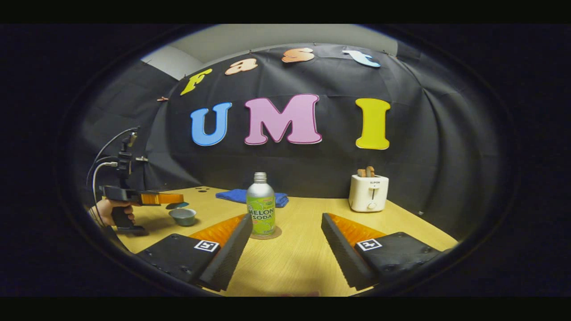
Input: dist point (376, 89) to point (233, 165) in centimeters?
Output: about 92.8 centimeters
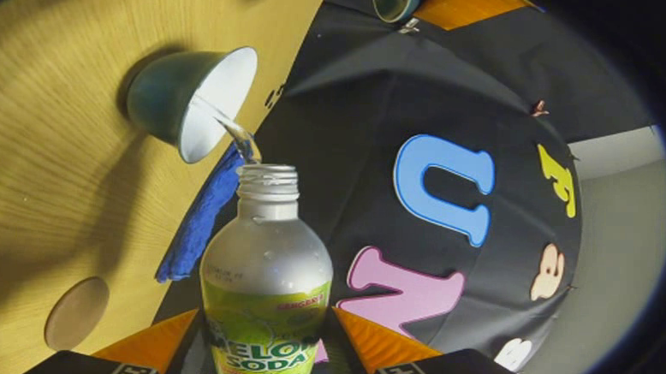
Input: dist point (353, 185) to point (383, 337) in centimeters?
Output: about 51.9 centimeters
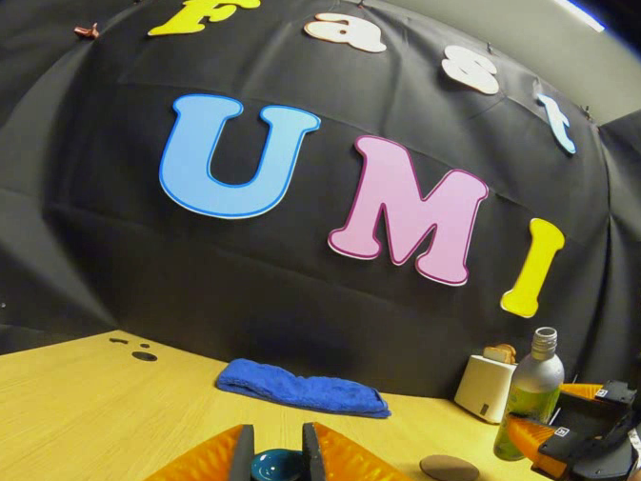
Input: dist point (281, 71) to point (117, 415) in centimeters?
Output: about 89.8 centimeters
